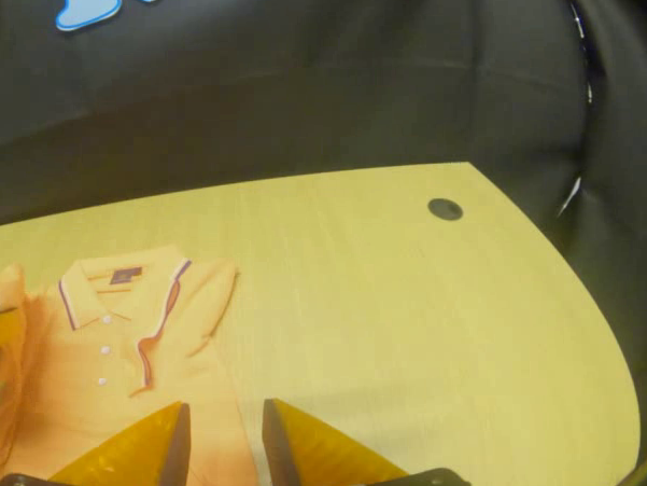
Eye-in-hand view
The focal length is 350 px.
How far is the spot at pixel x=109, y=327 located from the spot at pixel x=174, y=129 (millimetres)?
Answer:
~379 millimetres
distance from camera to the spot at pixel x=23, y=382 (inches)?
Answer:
The camera is 9.4 inches from the spot at pixel x=23, y=382.
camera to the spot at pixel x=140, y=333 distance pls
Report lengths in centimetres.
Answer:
Maybe 31.4 centimetres.
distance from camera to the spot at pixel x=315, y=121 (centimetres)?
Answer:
It's roughly 56.8 centimetres from the lens.
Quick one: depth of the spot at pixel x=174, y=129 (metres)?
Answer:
Approximately 0.512 metres.
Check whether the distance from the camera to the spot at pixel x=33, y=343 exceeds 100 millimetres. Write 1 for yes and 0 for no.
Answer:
1
